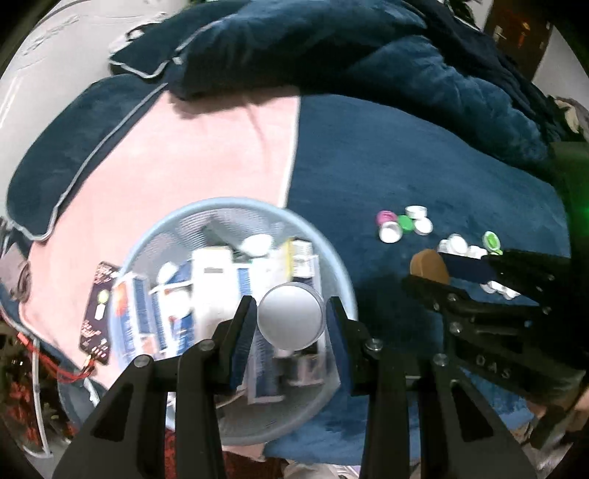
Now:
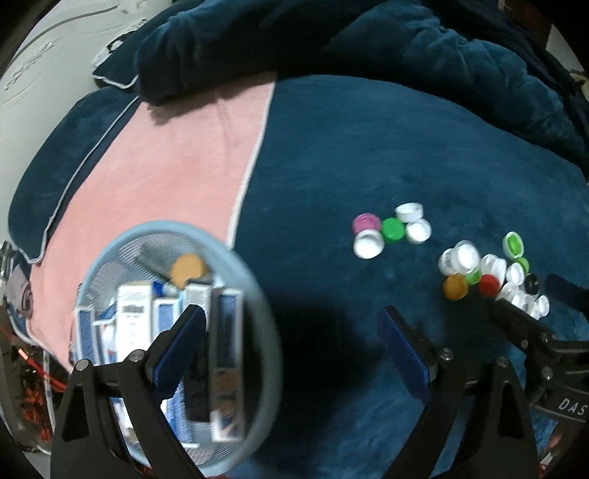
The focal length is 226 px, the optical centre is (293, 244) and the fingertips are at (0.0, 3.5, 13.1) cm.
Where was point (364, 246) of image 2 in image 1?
[388, 233]
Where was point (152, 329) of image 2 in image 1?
[233, 289]
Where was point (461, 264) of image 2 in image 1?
[454, 250]
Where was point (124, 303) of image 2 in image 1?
[201, 265]
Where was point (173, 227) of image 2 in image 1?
[246, 203]
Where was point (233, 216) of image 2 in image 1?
[280, 204]
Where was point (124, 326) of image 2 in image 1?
[204, 286]
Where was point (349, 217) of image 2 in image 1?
[371, 212]
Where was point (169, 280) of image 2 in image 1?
[237, 249]
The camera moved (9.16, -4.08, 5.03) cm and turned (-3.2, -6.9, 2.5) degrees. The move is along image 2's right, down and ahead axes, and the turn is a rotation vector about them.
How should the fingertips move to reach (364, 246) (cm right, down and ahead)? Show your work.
In image 1: (388, 233)
Lens distortion: too large to triangulate
Estimated depth ~ 23.5 cm
Right of the camera ~ 7.7 cm
Down from the camera ~ 0.2 cm
From the fingertips = (right, down, depth) - fingertips = (7.7, 0.2, 23.5) - (0.0, 3.5, 13.1) = (7.7, -3.3, 10.4) cm
Between the fingers? no
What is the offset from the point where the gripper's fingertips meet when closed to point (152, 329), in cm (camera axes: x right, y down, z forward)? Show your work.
In image 1: (233, 289)
Lens distortion: too large to triangulate
Estimated depth ~ 15.6 cm
Right of the camera ~ -12.1 cm
Down from the camera ~ 7.3 cm
From the fingertips = (right, down, depth) - fingertips = (-12.1, 7.3, 15.6) - (0.0, 3.5, 13.1) = (-12.1, 3.8, 2.5) cm
Between the fingers? no
